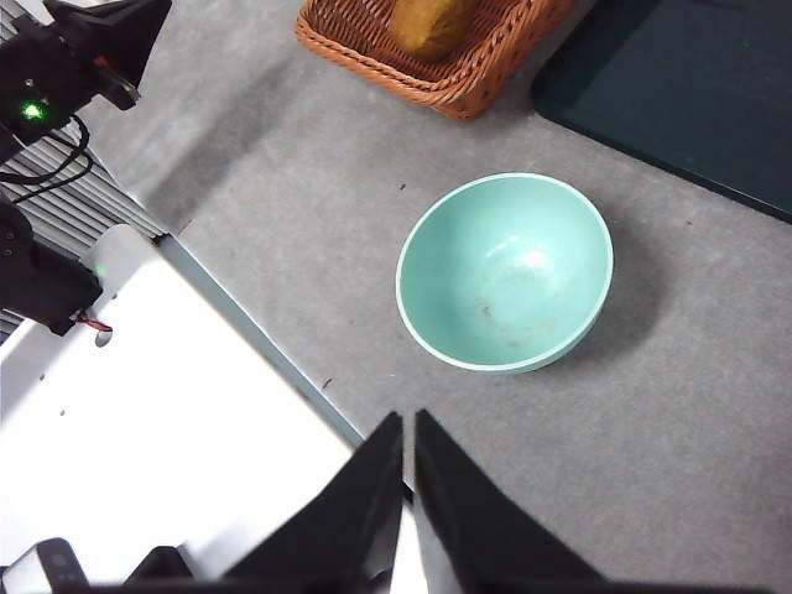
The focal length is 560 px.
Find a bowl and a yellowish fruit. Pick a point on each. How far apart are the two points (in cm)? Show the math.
Bowl: pixel (506, 274), depth ≈ 36.4 cm
Yellowish fruit: pixel (433, 25), depth ≈ 41.1 cm
Difference across the image ≈ 19.0 cm
Depth difference = 41.1 − 36.4 = 4.7 cm
Total distance = √(difference across the image² + depth difference²) = √(19.0² + 4.7²) = 19.6 cm
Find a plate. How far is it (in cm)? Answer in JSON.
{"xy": [693, 87], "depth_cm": 36.0}
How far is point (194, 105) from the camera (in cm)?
57.0
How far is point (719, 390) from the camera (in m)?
0.291
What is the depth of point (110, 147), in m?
0.598
